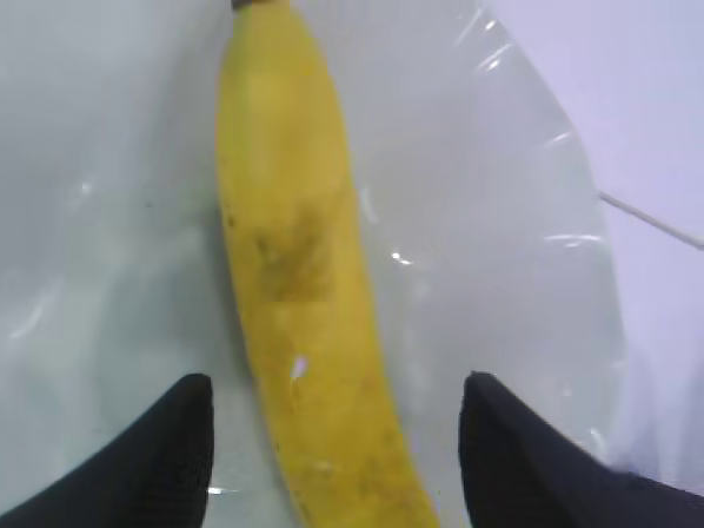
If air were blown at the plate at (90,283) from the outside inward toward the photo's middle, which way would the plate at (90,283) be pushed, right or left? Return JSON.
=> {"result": "right"}
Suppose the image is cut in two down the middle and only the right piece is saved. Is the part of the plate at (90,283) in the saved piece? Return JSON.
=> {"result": "no"}
